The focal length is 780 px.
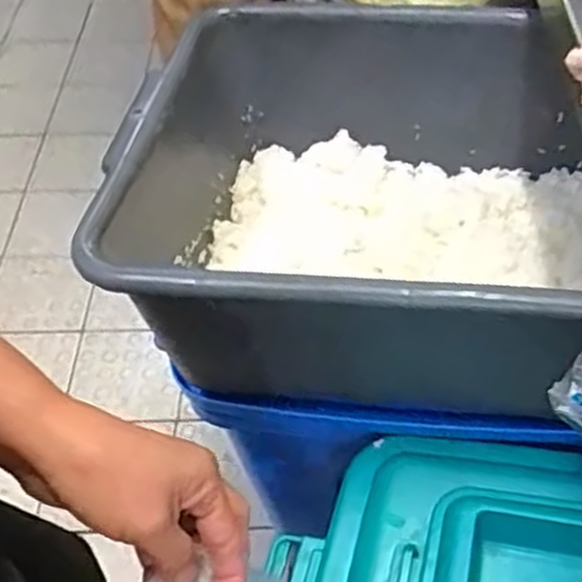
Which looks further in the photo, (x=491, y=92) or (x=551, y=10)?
(x=491, y=92)

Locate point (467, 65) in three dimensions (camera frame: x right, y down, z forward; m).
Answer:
(0.174, -0.220, 0.763)

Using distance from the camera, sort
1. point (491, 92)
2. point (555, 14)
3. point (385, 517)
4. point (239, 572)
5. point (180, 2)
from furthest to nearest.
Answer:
point (180, 2) → point (491, 92) → point (555, 14) → point (385, 517) → point (239, 572)

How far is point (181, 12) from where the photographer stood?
3.826 ft

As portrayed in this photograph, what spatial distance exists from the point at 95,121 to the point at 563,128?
1.646 meters

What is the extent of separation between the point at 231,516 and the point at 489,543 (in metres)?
0.270

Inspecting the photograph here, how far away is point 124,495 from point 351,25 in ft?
1.828

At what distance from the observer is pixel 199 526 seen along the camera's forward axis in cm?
40.0

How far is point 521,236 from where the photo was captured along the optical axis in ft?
2.402

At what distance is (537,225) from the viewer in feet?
2.454

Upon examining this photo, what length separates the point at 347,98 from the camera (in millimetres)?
822

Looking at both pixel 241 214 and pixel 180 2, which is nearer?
pixel 241 214

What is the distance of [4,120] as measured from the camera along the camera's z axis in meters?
2.235

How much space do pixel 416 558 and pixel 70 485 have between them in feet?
0.969

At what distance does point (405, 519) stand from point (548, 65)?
44.2 cm

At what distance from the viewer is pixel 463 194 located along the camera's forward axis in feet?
2.531

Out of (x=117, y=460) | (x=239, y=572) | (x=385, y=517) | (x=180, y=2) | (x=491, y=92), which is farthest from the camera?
(x=180, y=2)

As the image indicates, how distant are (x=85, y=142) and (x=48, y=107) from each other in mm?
148

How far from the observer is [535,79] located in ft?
2.446

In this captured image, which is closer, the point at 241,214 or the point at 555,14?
the point at 555,14

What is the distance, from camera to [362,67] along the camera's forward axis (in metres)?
0.796

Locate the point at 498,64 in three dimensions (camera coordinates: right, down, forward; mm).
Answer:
(201, -218, 749)

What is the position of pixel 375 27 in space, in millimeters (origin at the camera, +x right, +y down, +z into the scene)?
(84, -255, 766)
